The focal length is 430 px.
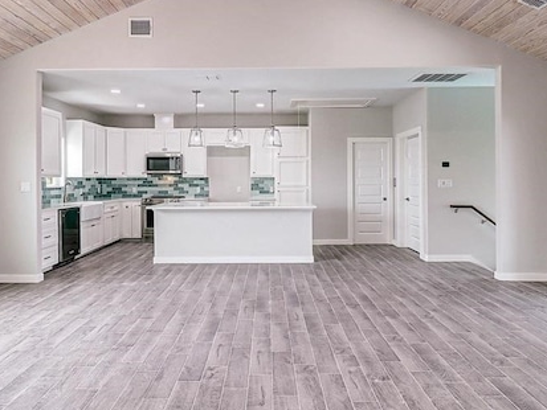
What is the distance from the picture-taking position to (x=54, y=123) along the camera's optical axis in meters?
6.54

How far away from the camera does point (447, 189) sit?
6.68m

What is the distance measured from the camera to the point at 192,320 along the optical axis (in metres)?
3.86

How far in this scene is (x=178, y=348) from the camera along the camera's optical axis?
10.6 ft

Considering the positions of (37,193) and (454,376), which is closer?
(454,376)

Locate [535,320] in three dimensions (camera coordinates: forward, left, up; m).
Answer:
(3.84, -2.32, -1.02)

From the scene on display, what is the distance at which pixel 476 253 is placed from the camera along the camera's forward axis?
6685 mm

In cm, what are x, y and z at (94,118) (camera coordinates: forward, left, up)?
(899, 380, 185)

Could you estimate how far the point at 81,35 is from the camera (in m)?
5.03

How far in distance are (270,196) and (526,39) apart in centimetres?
563

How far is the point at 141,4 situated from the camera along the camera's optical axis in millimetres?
4989

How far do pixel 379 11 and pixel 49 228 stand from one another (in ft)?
17.0

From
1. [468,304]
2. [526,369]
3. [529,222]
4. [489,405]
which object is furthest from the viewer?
[529,222]

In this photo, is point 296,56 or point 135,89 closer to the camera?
point 296,56

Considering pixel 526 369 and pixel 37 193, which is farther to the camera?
pixel 37 193

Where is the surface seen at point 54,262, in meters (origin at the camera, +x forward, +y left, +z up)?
(6.14, 3.14, -0.82)

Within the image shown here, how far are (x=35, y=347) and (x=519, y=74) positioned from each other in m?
5.80

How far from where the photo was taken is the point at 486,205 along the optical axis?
669 centimetres

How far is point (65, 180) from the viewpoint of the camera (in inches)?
307

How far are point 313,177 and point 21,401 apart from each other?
6430mm

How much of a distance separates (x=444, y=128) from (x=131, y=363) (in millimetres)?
5642

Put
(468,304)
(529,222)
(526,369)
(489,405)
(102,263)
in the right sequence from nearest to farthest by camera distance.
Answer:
(489,405) < (526,369) < (468,304) < (529,222) < (102,263)

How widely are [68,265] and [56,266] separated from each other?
21 centimetres
